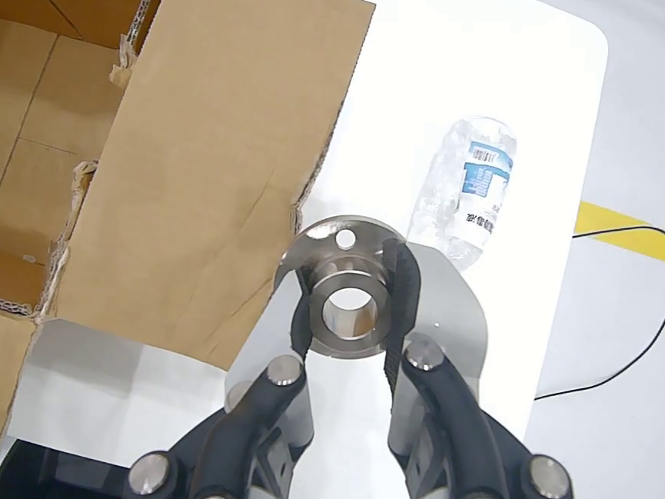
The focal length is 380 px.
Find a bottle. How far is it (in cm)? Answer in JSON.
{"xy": [454, 214], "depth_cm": 34.1}
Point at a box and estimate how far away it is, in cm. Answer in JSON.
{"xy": [144, 212], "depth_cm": 21.0}
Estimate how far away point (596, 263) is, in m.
1.03
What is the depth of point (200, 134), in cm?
21.2
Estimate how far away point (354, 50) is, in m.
0.22
